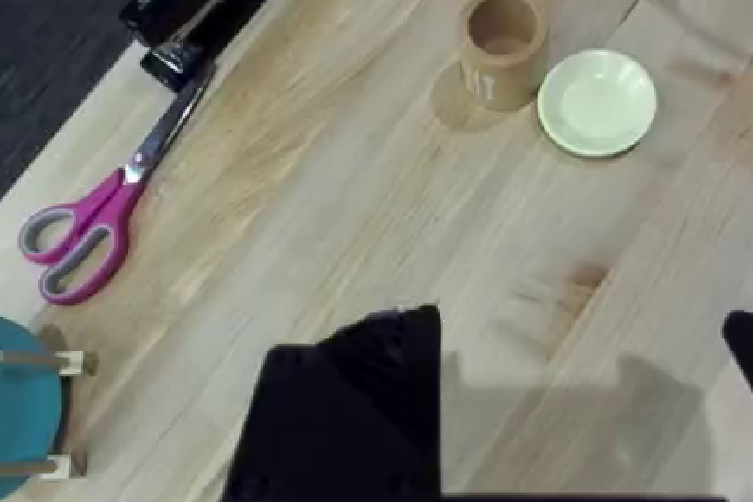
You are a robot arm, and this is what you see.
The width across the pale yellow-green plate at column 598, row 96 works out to 3 inches.
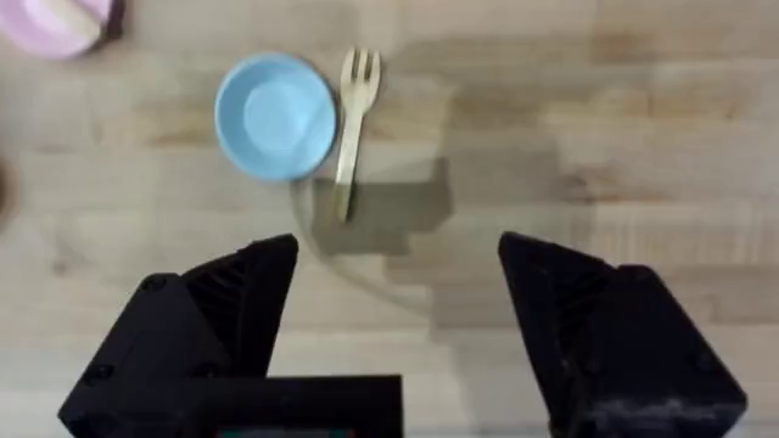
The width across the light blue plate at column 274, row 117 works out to 3 inches.
